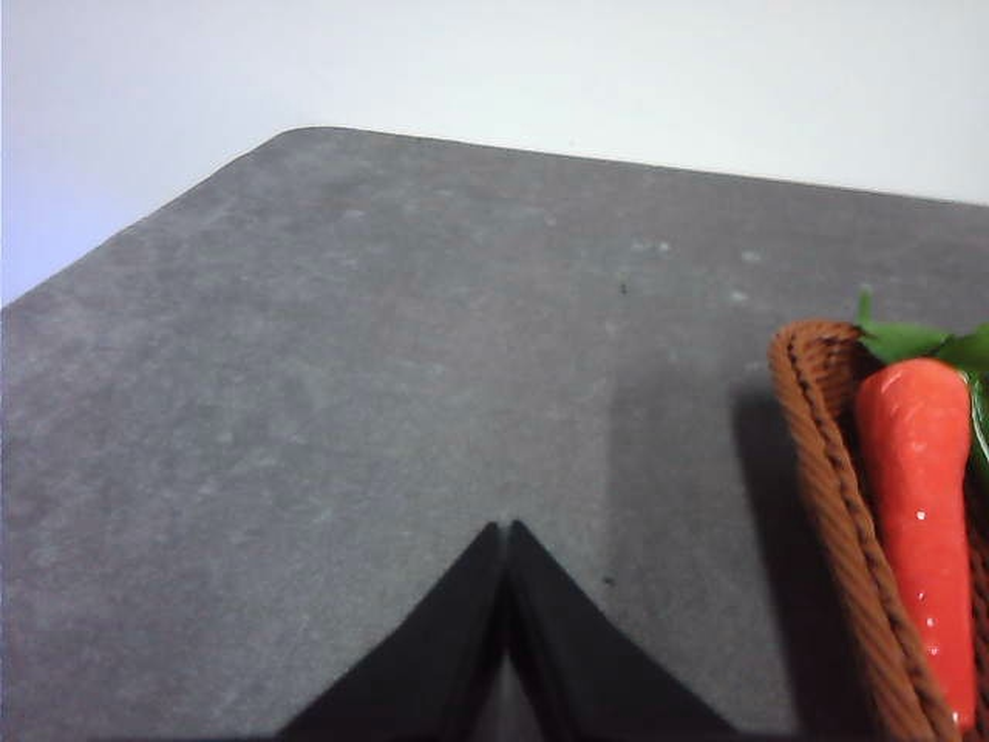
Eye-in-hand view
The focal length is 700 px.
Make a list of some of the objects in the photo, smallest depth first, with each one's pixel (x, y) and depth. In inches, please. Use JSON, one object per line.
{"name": "red chili pepper", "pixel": [912, 415], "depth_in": 10.6}
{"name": "green leafy vegetable", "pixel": [889, 342], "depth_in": 12.1}
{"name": "brown wicker basket", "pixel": [818, 367], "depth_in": 12.2}

